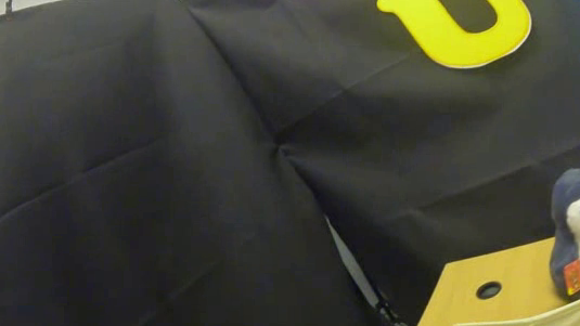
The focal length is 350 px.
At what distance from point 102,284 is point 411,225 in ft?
2.512

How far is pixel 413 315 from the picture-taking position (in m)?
0.964

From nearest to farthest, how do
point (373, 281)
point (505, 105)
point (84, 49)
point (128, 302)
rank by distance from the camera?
point (128, 302) → point (505, 105) → point (84, 49) → point (373, 281)

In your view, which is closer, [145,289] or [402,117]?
[145,289]

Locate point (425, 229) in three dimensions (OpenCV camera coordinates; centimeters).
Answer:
(35.8, 19.2, 87.5)

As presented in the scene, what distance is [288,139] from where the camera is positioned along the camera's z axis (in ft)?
3.423

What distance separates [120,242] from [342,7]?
819 mm

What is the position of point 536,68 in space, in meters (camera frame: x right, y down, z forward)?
(0.523, -0.268, 0.624)

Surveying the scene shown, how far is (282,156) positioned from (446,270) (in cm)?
57.3

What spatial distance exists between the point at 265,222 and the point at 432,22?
0.693m

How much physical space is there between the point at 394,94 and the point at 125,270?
75.4 centimetres

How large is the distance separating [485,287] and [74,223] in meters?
0.841

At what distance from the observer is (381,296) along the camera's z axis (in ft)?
3.348

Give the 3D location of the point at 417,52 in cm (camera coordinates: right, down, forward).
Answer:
(29.1, -31.2, 77.3)

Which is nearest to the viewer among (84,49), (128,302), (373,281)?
(128,302)

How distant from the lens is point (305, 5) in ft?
2.940

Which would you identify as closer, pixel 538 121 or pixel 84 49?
pixel 538 121

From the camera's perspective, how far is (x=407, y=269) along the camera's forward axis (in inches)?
36.80

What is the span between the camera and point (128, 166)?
0.739 meters

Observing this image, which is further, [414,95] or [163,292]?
[414,95]

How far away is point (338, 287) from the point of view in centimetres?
90.1

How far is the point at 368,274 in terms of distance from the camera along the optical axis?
1.022 meters

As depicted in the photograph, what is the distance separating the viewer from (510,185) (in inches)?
28.44
